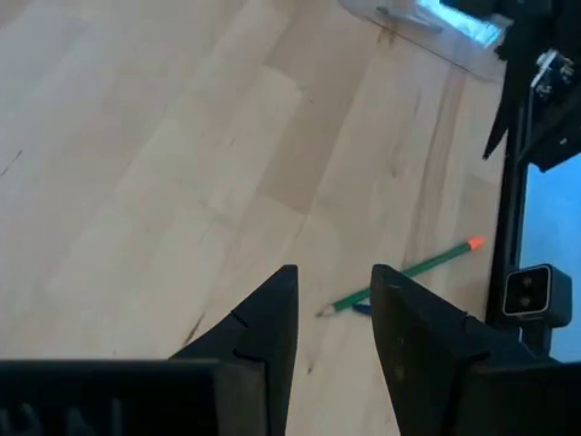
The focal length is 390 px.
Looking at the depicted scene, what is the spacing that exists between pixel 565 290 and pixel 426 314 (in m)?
0.317

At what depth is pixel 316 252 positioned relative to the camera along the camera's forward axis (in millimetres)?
323

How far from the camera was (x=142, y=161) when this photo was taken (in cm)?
30.6

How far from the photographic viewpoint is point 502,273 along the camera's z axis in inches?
14.43

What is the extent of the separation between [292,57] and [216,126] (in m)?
0.122

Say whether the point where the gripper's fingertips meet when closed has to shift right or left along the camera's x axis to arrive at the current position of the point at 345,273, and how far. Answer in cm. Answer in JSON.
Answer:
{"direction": "right", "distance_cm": 3.3}

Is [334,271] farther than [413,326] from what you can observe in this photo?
Yes

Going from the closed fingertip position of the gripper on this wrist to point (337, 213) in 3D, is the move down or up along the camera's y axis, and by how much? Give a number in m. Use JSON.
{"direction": "up", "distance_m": 0.024}

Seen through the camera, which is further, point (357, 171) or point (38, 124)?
point (357, 171)

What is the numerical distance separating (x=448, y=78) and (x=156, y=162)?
35.3 cm

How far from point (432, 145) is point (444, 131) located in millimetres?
30

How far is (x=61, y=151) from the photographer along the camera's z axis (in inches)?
11.40

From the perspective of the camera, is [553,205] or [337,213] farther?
[553,205]

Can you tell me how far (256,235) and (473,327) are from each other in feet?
0.821

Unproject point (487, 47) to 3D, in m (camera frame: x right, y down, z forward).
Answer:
(0.257, -0.222, 0.506)

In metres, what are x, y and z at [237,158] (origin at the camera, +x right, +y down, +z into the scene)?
(-0.044, -0.051, 0.334)

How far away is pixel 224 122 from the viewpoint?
0.343 m

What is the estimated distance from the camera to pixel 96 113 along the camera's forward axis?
309 mm

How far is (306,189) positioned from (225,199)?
7.2 cm

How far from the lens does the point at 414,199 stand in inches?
14.83

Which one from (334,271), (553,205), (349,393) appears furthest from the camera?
(553,205)

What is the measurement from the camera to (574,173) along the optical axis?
1.738 metres

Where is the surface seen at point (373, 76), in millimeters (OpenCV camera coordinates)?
(90, -153, 423)

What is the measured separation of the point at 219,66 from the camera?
0.365m

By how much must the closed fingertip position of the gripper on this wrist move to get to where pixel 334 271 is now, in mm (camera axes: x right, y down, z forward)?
(24, 24, 212)

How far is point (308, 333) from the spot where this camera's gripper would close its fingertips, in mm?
197

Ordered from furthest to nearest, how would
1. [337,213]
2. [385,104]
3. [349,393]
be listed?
1. [385,104]
2. [337,213]
3. [349,393]
